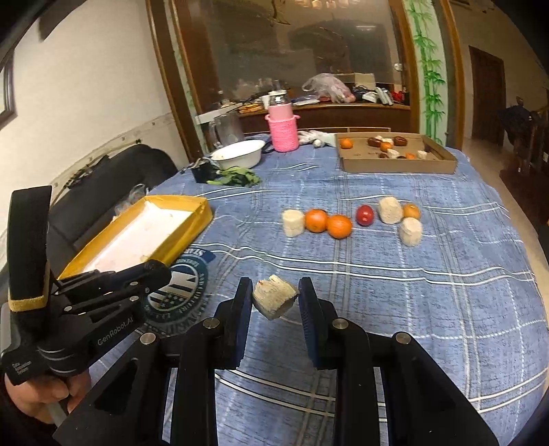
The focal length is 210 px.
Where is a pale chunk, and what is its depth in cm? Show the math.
Location: (275, 297)
Edge pixels: (258, 310), (287, 281)
Apparent size = sqrt((287 - 258)**2 + (310 - 281)**2) = 41 px
Physical size ~ 2.3 cm
Depth = focal length * physical size / apparent size = 210 * 2.3 / 41 = 11.8 cm
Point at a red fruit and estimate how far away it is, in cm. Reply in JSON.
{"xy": [364, 215], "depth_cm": 27.7}
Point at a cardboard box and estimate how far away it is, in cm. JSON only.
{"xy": [398, 166], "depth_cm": 38.4}
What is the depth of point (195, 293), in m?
0.251
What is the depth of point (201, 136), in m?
1.441
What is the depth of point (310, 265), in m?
0.255
